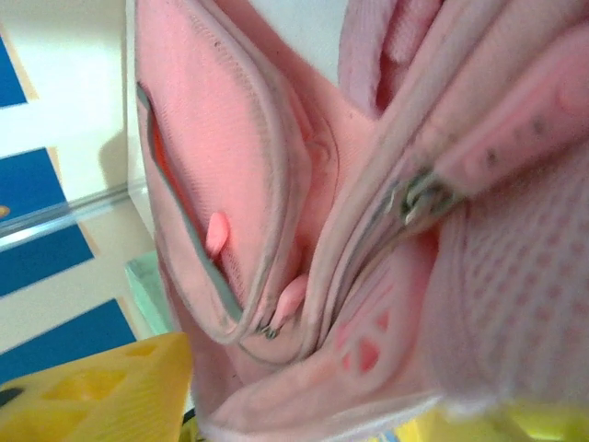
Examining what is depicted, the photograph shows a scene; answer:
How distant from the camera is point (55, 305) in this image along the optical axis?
799 millimetres

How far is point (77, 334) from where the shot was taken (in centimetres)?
79.7

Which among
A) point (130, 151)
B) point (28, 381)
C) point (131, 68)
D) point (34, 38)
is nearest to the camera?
point (28, 381)

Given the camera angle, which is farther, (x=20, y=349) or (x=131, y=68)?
(x=20, y=349)

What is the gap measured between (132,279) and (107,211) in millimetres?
277

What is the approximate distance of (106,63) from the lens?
529 millimetres

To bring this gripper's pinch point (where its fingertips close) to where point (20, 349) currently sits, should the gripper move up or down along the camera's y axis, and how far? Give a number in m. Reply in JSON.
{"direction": "down", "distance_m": 0.235}

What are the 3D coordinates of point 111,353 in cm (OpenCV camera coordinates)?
(-4.0, 2.9, 8.0)

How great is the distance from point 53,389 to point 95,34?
545 mm

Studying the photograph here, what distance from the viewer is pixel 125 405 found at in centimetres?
6.1

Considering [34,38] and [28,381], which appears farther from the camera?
[34,38]

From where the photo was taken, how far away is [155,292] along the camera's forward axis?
0.678 meters

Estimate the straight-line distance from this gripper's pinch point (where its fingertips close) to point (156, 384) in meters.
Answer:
0.036

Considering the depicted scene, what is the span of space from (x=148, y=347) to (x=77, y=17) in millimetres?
513

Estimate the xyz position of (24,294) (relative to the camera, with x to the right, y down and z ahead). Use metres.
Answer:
(-0.587, 0.160, 0.782)

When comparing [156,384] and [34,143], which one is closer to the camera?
[156,384]

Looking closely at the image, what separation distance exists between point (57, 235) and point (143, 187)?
0.919 feet

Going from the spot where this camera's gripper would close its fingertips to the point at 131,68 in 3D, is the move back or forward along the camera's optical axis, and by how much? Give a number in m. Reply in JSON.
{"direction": "forward", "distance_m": 0.439}

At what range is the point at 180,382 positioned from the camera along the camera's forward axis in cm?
8.7

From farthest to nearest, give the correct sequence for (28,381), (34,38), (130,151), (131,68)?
(130,151), (131,68), (34,38), (28,381)

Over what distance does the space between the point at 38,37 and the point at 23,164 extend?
11.60 inches

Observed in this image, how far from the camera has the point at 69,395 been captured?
0.224 ft

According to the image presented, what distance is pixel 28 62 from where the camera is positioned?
465mm

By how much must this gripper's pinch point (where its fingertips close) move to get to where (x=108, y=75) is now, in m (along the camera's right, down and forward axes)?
(-0.287, -0.258, 0.460)

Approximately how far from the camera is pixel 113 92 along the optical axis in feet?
1.945

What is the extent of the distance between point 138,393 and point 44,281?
91.7cm

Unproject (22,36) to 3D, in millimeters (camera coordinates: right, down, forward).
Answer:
(-324, -221, 430)
